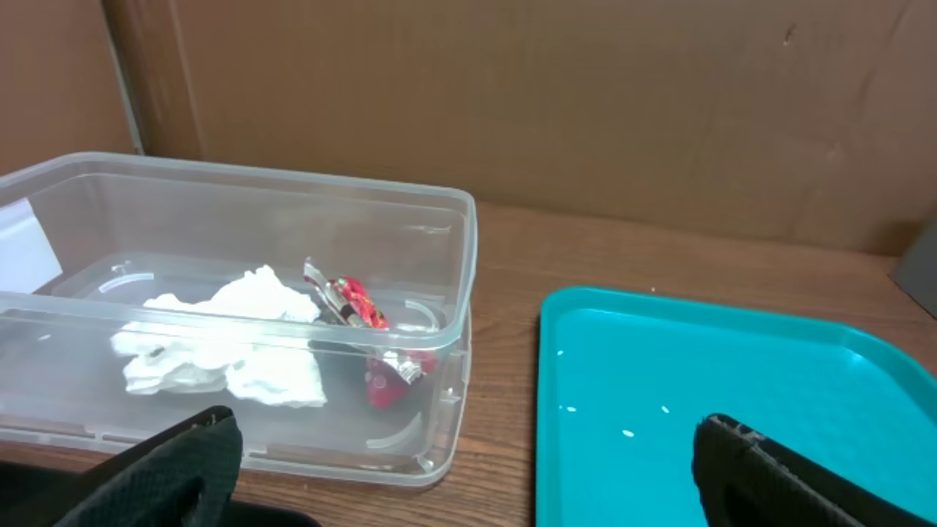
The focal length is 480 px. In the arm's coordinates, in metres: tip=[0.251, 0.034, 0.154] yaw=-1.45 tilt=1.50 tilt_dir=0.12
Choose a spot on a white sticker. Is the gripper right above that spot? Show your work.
White sticker: at (22, 242)
Spot straight below the gripper: below the picture
Error right in the picture ~ -0.296 m
Error up in the picture ~ 0.217 m
Picture right, in the arm's axes = (cos(yaw), sin(yaw)) = (cos(-1.45), sin(-1.45)) = (0.121, -0.993)
Picture up, in the arm's axes = (-sin(yaw), cos(yaw)) = (0.993, 0.121)
Move = error right * picture right + error up * picture up = -0.296 * (0.121, -0.993) + 0.217 * (0.993, 0.121) = (0.180, 0.320) m
New position = tip + move = (0.251, 0.034) + (0.180, 0.320) = (0.431, 0.354) m
Distance to move = sqrt(0.180**2 + 0.320**2) = 0.367 m
Lined up (within 0.02 m)? 0.367 >= 0.02, so no
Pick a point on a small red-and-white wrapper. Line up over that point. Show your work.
Small red-and-white wrapper: at (353, 302)
Spot straight below the gripper: below the picture
Error right in the picture ~ -0.073 m
Error up in the picture ~ 0.220 m
Picture right, in the arm's axes = (cos(yaw), sin(yaw)) = (cos(-1.45), sin(-1.45)) = (0.121, -0.993)
Picture up, in the arm's axes = (-sin(yaw), cos(yaw)) = (0.993, 0.121)
Move = error right * picture right + error up * picture up = -0.073 * (0.121, -0.993) + 0.220 * (0.993, 0.121) = (0.210, 0.099) m
New position = tip + move = (0.251, 0.034) + (0.210, 0.099) = (0.461, 0.133) m
Distance to move = sqrt(0.210**2 + 0.099**2) = 0.232 m
Lined up already (within 0.02 m)? 0.232 >= 0.02, so no
